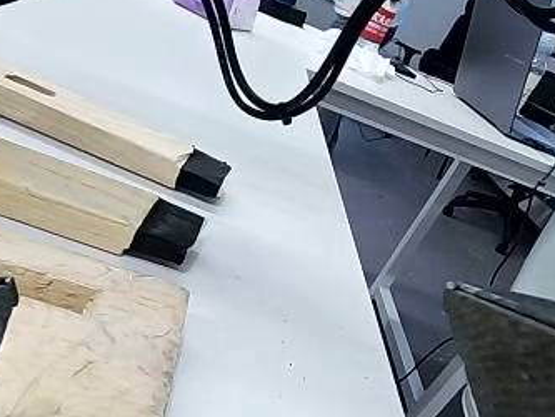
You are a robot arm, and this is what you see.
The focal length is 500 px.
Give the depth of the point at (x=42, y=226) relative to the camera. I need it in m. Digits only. 0.230
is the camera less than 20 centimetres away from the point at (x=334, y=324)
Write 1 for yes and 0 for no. 0
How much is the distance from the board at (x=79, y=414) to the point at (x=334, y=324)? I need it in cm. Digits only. 15.3
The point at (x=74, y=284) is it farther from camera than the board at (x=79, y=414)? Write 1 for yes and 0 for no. 1
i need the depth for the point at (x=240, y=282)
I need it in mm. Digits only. 261
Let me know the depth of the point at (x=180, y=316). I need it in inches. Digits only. 7.2
